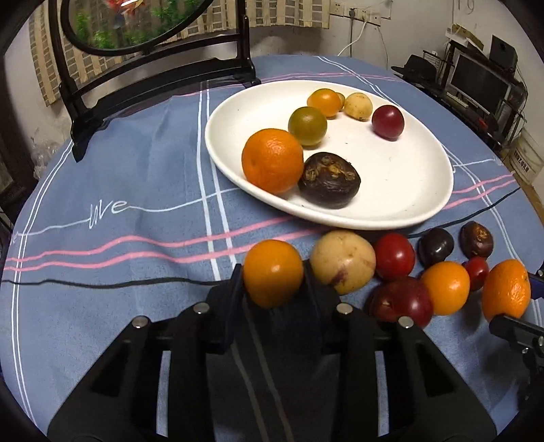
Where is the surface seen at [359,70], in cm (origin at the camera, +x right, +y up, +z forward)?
(20.8, 34.4, 37.2)

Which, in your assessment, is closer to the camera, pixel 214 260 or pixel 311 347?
pixel 311 347

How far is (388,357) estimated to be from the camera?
6.0 centimetres

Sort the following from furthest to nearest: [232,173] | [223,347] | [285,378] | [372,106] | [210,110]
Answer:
[210,110] → [372,106] → [232,173] → [285,378] → [223,347]

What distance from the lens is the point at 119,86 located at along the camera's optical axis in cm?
66.5

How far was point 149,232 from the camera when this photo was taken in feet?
0.470

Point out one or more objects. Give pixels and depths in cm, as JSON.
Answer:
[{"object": "white oval plate", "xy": [408, 190], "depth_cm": 16.4}, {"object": "dark red plum", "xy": [401, 299], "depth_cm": 8.7}, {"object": "small orange fruit", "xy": [272, 270], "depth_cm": 10.1}]

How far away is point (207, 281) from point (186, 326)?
6.3cm

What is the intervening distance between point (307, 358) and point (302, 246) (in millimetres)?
73

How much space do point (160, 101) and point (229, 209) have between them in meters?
0.313

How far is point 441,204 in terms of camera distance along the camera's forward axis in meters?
0.118

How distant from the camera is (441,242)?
0.114m

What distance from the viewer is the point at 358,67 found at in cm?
38.7

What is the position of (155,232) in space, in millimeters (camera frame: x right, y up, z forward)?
(-90, -13, 145)

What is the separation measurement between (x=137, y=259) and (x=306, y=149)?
176 millimetres

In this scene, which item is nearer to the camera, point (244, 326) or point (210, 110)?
point (244, 326)

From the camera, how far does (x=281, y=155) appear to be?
4.83 inches

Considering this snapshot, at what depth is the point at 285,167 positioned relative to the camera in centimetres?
12.5
